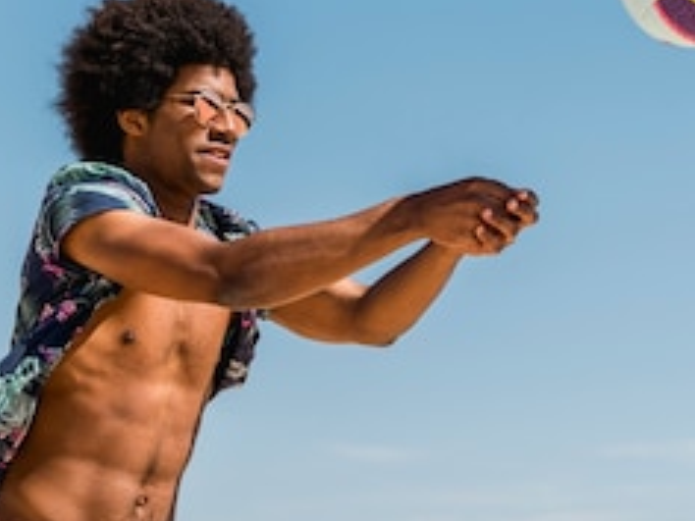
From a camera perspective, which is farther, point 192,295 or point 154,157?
point 154,157

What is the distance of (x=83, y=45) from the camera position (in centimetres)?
427

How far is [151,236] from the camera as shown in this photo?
11.3 feet

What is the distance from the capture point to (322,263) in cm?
324

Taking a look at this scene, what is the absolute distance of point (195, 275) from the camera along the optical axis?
334 centimetres

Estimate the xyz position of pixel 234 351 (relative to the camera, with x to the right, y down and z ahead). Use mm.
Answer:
(-249, 201, 4057)

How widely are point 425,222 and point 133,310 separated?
88 cm

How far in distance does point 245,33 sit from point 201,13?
5.2 inches

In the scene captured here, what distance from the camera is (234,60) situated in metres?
4.21

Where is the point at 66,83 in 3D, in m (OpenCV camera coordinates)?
(-0.65, -0.41, 4.31)

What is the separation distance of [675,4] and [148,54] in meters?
1.27

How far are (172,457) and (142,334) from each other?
269mm

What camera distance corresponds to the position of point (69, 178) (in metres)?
3.74

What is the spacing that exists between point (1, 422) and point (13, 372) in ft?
0.34

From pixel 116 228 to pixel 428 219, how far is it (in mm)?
665

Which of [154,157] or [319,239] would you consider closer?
[319,239]

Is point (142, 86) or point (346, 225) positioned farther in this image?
point (142, 86)

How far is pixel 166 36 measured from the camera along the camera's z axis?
4.12m

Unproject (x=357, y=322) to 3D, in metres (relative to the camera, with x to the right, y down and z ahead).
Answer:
(0.02, 0.14, 4.03)

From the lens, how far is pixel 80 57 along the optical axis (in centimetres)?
427

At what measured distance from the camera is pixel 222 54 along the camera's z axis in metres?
4.17
